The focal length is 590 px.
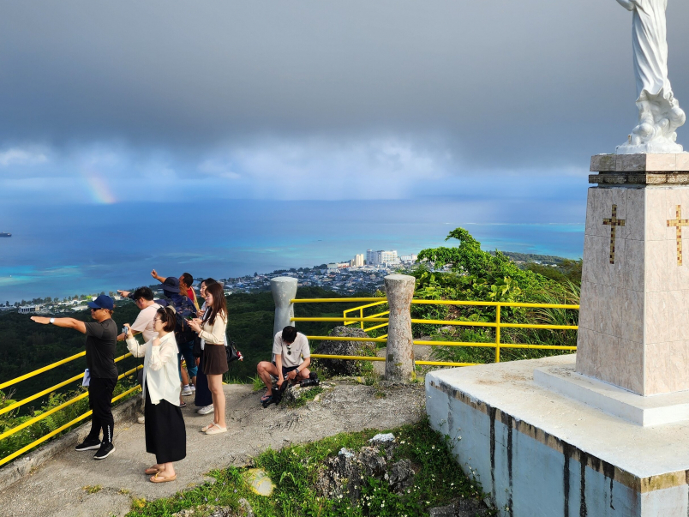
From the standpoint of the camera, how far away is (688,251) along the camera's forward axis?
20.8 feet

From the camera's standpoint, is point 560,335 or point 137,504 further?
point 560,335

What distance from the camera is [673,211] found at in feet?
20.5

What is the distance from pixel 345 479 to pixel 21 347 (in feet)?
77.0

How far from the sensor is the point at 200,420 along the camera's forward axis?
29.0 feet

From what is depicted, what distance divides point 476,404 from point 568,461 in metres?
1.52

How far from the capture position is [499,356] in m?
9.73

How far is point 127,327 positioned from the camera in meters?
6.97

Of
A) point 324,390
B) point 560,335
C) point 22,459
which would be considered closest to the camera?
point 22,459

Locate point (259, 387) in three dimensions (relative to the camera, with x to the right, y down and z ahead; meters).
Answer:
(-1.46, 2.23, 10.38)

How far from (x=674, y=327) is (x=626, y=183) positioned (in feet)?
5.40

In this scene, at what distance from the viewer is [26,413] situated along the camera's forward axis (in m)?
10.9

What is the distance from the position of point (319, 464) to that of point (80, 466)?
2.86 m

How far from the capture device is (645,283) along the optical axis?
6.16 m

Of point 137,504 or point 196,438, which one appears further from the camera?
point 196,438

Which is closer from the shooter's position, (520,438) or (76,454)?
(520,438)

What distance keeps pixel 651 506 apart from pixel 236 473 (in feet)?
14.2

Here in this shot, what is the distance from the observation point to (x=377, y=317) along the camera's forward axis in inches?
474

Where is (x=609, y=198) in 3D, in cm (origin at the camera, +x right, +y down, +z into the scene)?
(300, -67, 661)

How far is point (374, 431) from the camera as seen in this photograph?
8.01 metres

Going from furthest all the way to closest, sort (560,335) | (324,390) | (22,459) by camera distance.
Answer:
(560,335) > (324,390) > (22,459)

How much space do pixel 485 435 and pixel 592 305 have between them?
6.49 feet

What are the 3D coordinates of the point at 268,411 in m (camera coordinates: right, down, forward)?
(-1.14, 2.33, 9.09)
